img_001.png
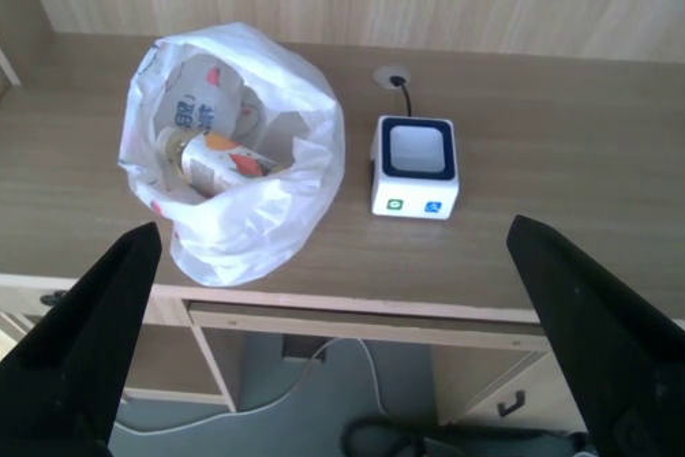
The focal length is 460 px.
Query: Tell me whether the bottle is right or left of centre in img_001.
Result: left
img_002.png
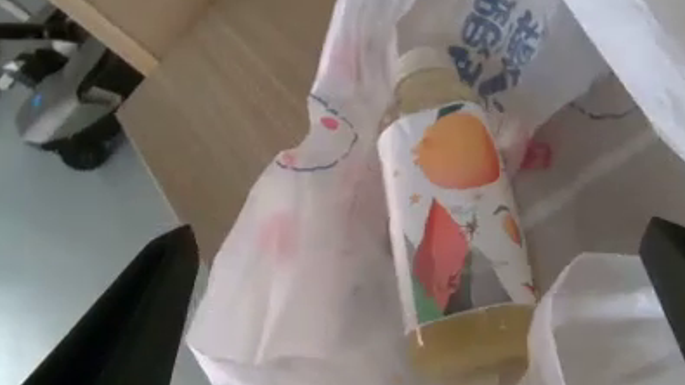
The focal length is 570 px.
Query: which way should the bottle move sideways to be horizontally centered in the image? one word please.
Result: left
